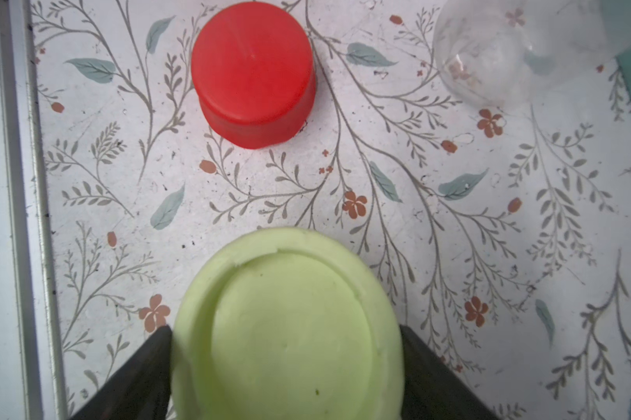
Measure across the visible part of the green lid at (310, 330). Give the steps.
Actual size ≈ 7.1 cm
Edge pixels: (174, 330), (399, 330)
Size in pixels = 399 − 174 = 225 px
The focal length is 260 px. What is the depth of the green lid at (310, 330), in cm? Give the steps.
Distance from the camera = focal length × actual size / size in pixels = 260 × 7.1 / 225 = 8.2 cm
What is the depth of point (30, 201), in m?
0.162
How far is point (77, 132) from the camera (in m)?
0.167
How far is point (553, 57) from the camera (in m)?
0.164
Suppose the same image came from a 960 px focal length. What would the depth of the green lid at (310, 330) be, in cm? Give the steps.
Distance from the camera = focal length × actual size / size in pixels = 960 × 7.1 / 225 = 30.3 cm
